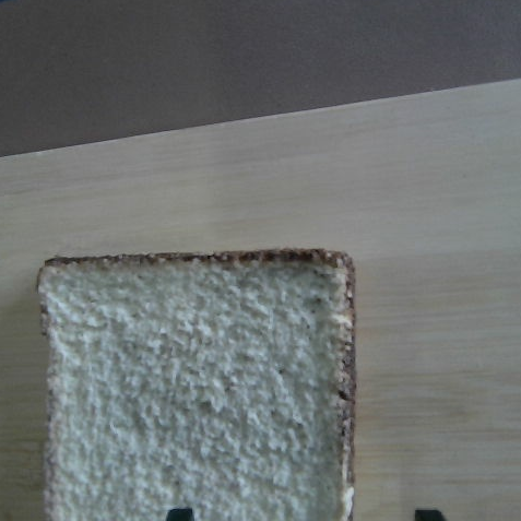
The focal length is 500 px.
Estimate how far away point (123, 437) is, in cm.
17.9
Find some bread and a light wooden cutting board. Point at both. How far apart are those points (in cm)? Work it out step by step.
Bread: pixel (200, 378), depth ≈ 17.6 cm
Light wooden cutting board: pixel (462, 196), depth ≈ 16.8 cm
Offset in the image plane ≈ 10.8 cm
Depth offset = 17.6 − 16.8 = 0.8 cm
Total distance = √(offset in the image plane² + depth offset²) = √(10.8² + 0.8²) = 10.8 cm
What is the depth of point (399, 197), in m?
0.172
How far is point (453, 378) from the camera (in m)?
0.164
